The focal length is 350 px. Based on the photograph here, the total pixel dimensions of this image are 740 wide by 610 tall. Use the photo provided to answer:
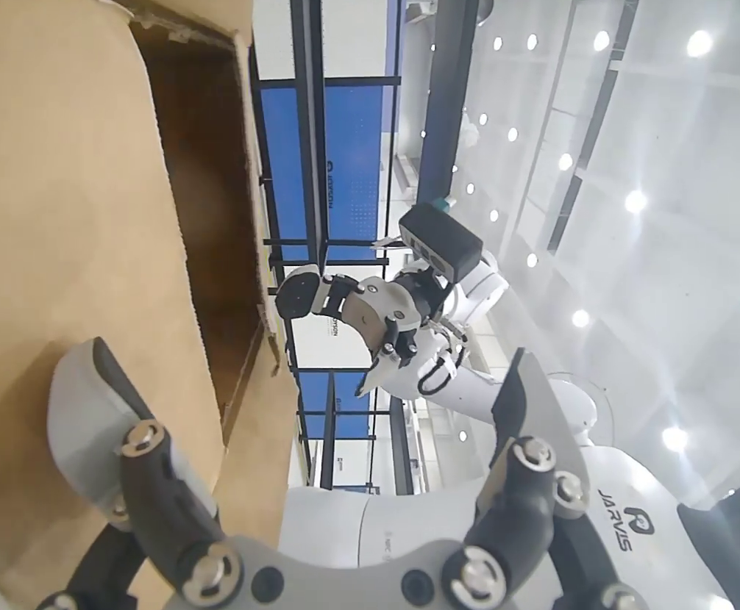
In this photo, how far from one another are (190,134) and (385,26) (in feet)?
8.940

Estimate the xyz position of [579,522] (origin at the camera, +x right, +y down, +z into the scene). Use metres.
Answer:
(0.045, 0.047, 0.073)

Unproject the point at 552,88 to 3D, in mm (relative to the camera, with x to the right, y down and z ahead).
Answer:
(2451, -2916, 5026)

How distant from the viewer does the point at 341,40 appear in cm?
243.0

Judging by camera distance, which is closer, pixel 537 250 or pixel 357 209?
pixel 357 209

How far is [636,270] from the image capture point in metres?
4.130

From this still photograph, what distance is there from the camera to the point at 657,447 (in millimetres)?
3805

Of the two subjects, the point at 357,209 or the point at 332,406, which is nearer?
the point at 332,406

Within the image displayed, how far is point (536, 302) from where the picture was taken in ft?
17.821

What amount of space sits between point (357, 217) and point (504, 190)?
3.879 m

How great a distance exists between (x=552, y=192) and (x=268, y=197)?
403.4 centimetres

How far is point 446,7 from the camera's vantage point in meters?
0.846

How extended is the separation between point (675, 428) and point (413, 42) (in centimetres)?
455.1

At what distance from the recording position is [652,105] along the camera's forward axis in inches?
152.83

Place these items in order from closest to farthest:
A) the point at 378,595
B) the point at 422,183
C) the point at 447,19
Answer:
the point at 378,595 → the point at 447,19 → the point at 422,183

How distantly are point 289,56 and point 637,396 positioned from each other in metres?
4.819

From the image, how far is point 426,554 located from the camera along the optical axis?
0.059 meters

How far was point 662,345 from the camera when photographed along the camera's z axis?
3866 mm

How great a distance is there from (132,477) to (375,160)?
3069 mm

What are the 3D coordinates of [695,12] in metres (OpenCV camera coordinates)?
(3.074, -2.773, 3.333)

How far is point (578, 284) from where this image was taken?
4.820 metres

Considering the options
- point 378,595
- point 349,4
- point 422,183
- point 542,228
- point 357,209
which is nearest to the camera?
point 378,595

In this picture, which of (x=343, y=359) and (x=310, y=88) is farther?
(x=343, y=359)
